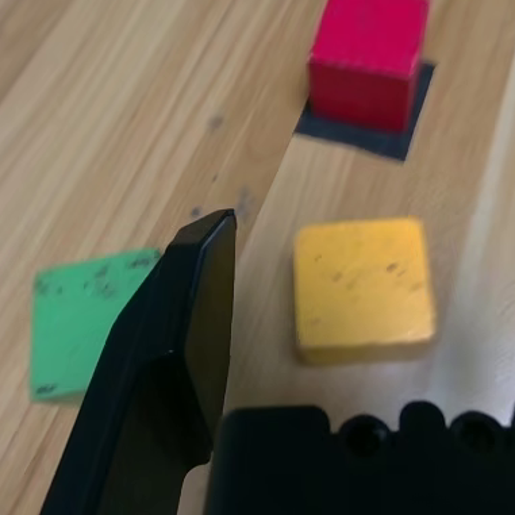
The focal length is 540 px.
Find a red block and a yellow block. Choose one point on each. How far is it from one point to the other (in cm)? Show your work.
Red block: at (365, 57), depth ≈ 19.2 cm
Yellow block: at (365, 307), depth ≈ 16.3 cm
Offset in the image plane ≈ 8.4 cm
Depth offset = 19.2 − 16.3 = 2.9 cm
Distance = √(offset in the image plane² + depth offset²) = √(8.4² + 2.9²) = 8.9 cm
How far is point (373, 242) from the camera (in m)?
0.17
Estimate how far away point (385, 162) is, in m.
0.22
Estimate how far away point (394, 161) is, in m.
0.22
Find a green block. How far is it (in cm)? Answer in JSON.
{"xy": [80, 298], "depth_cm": 16.2}
